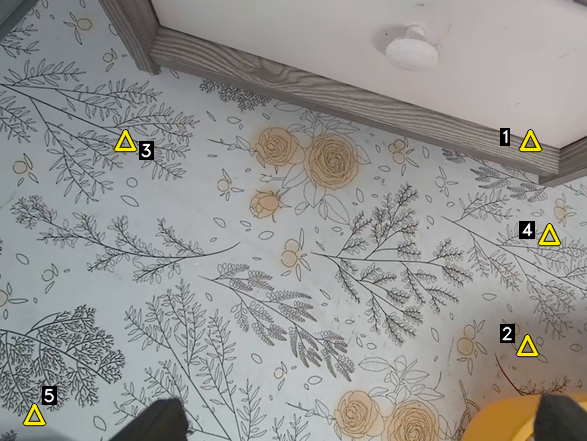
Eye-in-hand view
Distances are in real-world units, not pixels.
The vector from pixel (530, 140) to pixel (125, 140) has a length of 28.6 cm.
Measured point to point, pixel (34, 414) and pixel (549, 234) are 35.8 cm apart.
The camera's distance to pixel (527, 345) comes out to 26.6 cm.
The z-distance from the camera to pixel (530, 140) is 26.2 cm.
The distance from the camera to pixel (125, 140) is 26.7 cm.
